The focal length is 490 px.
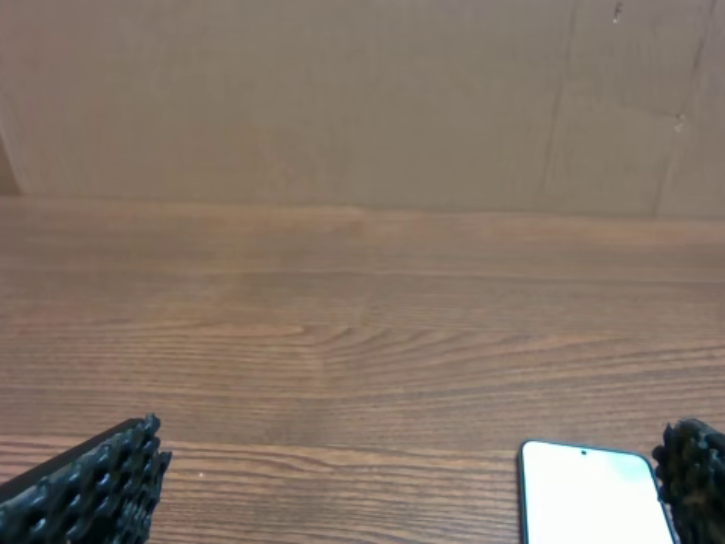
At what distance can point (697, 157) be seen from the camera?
0.562 meters

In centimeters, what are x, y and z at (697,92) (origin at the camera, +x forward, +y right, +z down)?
(52.9, 38.2, -20.4)

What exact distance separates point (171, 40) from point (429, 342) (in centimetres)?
44.6

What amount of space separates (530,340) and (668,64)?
376mm

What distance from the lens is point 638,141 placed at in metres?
0.561

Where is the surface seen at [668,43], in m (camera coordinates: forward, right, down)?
(0.509, 0.334, -0.250)

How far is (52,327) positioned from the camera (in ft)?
1.359

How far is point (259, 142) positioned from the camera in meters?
0.607

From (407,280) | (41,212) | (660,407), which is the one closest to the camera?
(660,407)

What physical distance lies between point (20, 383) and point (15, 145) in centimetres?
41.3

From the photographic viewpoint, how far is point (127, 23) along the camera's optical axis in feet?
1.826

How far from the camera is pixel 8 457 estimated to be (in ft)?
0.994

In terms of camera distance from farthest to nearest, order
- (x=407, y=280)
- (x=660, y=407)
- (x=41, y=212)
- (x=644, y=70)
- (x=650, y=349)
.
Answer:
(x=41, y=212) > (x=644, y=70) > (x=407, y=280) > (x=650, y=349) > (x=660, y=407)

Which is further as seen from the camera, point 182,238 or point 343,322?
point 182,238

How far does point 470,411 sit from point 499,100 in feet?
1.255

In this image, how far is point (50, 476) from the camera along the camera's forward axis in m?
0.071

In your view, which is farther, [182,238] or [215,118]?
[215,118]

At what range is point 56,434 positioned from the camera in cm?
31.6

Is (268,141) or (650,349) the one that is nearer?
(650,349)

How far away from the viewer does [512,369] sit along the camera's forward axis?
0.358 meters

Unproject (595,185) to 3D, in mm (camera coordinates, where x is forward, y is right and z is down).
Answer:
(590, 291, -108)

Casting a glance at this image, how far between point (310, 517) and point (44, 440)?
177 mm
